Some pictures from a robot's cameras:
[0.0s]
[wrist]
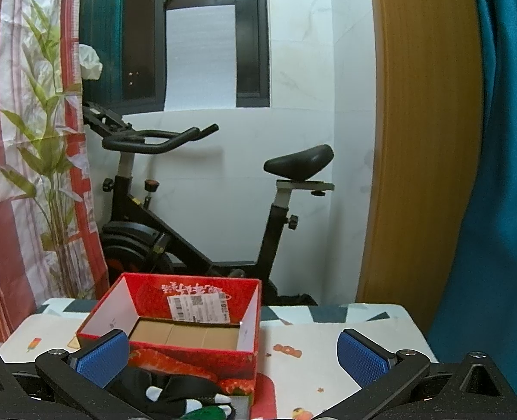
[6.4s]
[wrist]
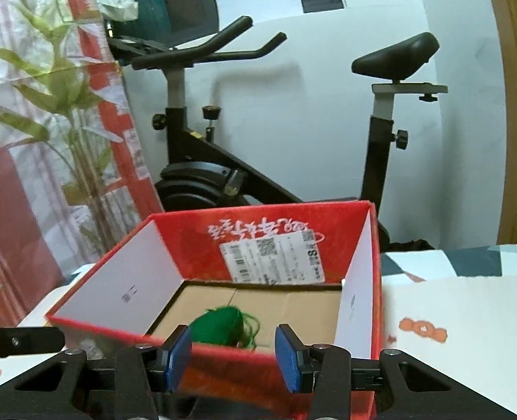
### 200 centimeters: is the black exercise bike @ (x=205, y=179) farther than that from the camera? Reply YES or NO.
NO

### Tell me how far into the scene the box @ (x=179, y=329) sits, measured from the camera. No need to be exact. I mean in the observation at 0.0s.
about 66 centimeters

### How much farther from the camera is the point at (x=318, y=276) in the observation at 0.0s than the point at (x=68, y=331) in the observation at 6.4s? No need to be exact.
128 centimeters

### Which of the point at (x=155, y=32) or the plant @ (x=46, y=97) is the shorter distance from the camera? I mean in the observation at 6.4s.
the plant @ (x=46, y=97)

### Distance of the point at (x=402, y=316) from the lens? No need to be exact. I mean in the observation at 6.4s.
about 35 centimeters

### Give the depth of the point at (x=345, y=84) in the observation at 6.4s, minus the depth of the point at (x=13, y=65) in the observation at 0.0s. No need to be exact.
45 centimeters

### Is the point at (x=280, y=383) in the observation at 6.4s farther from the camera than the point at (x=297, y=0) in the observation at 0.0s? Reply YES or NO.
NO

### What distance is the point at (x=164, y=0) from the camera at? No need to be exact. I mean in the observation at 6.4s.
about 121 centimeters

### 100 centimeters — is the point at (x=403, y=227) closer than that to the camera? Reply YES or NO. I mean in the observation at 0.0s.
YES

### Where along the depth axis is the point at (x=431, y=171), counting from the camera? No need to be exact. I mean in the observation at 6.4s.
about 105 centimeters

